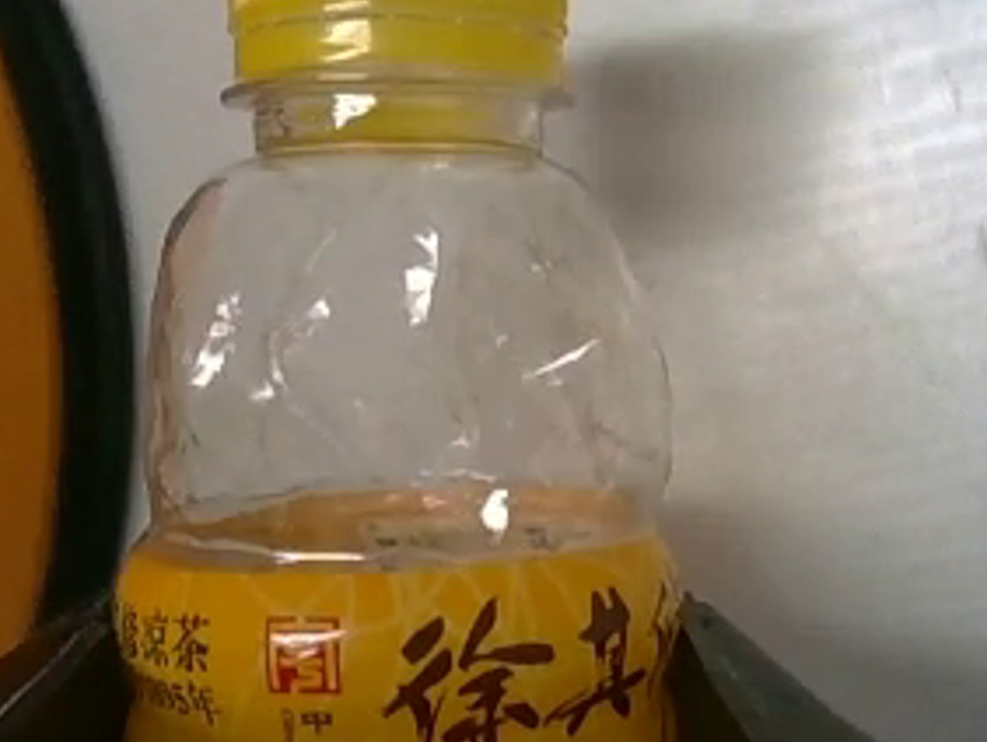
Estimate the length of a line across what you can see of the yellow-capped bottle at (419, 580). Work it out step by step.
Real span ≈ 4.9 cm
Endpoints: (124, 580), (673, 580)
Apparent span = 673 - 124 = 549 px
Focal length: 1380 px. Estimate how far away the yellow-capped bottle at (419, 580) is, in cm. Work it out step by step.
Depth = focal length · real span / apparent span = 1380 · 4.9 / 549 = 12.3 cm
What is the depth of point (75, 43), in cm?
21.9
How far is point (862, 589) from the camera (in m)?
0.17
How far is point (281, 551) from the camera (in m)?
0.11
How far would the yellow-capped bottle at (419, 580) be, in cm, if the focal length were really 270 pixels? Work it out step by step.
Depth = focal length · real span / apparent span = 270 · 4.9 / 549 = 2.4 cm
